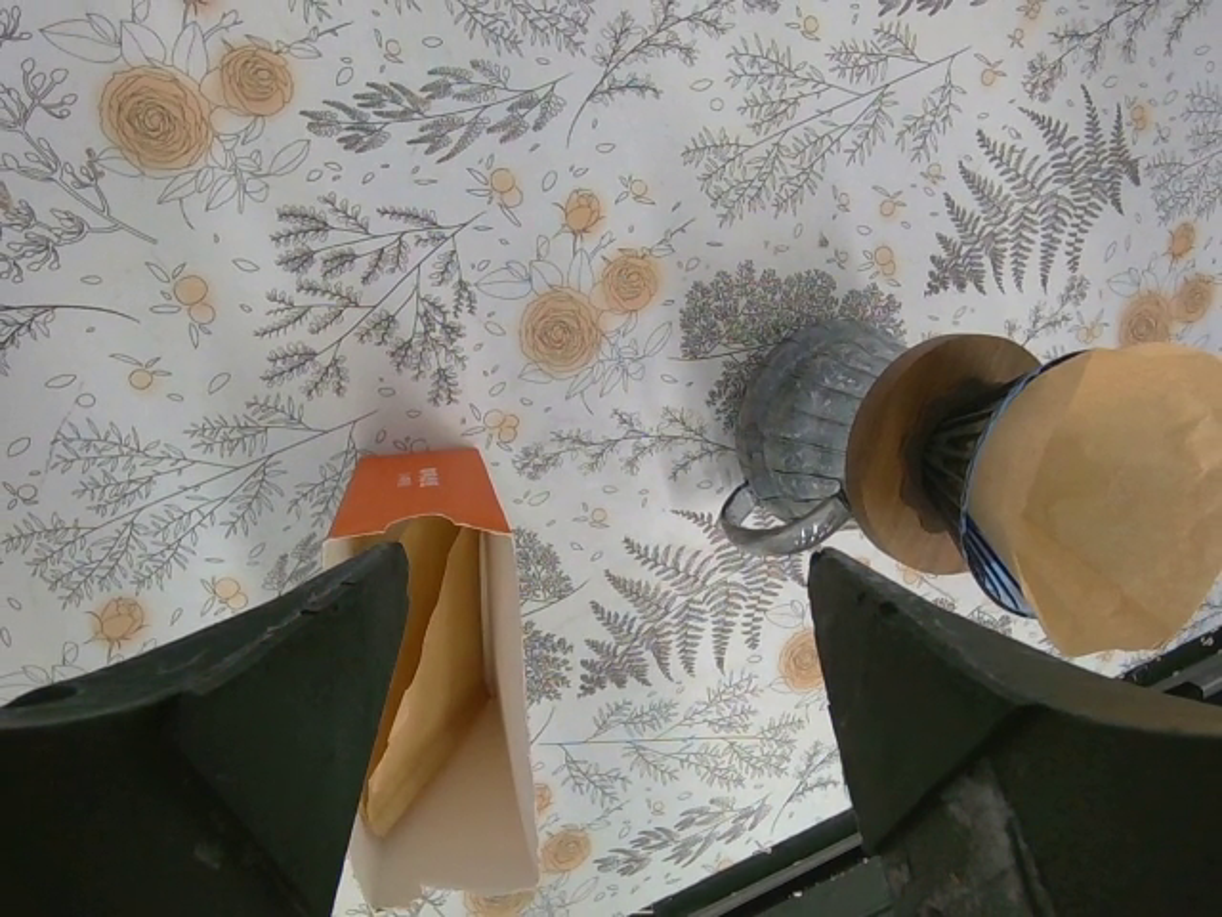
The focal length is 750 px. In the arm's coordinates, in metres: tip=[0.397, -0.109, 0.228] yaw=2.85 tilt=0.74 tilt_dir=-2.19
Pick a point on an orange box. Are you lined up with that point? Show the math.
Orange box: pixel (464, 835)
Going straight down, the gripper lands at: (477, 430)
Offset right in the image ~ -0.019 m
Offset up in the image ~ -0.134 m
Image right, in the arm's axes = (cos(yaw), sin(yaw)) = (cos(2.85), sin(2.85)) = (-0.958, 0.287)
Image up, in the arm's axes = (-sin(yaw), cos(yaw)) = (-0.287, -0.958)
Move = offset right * image right + offset up * image up = -0.019 * (-0.958, 0.287) + (-0.134) * (-0.287, -0.958) = (0.057, 0.123) m
Goal = tip + move = (0.397, -0.109) + (0.057, 0.123) = (0.454, 0.014) m
Distance to move = sqrt(0.057**2 + 0.123**2) = 0.136 m
Lined up (within 0.02 m)? 0.136 >= 0.02, so no
